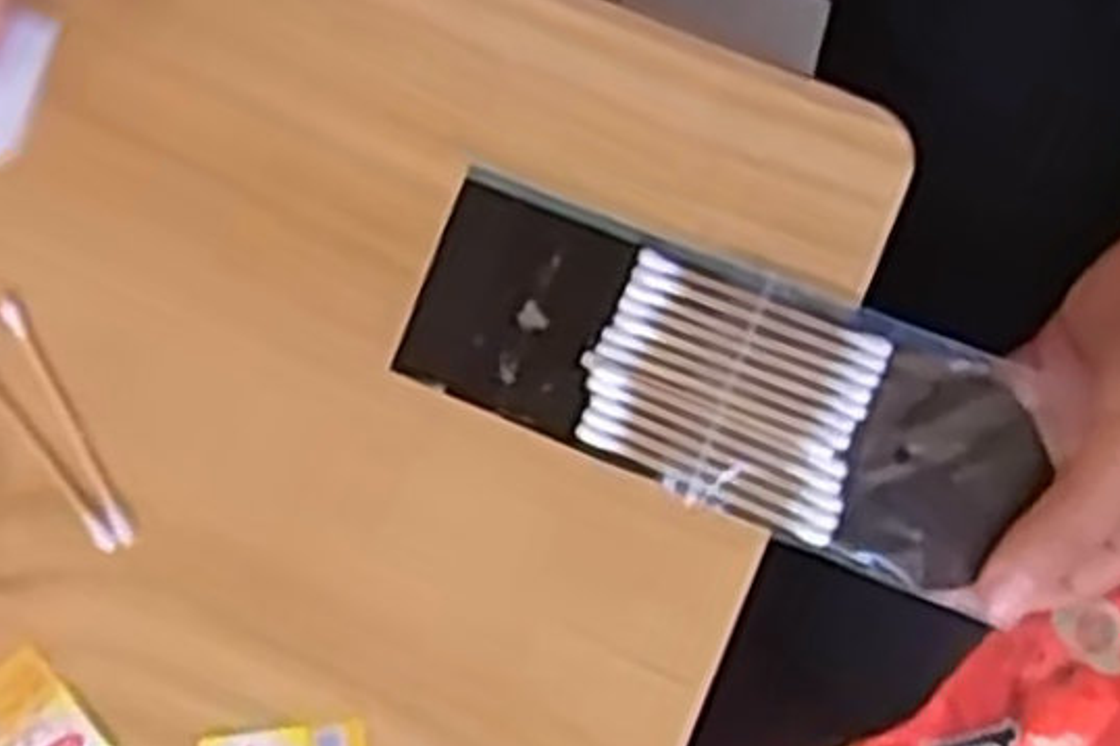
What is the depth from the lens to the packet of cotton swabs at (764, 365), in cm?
42.6
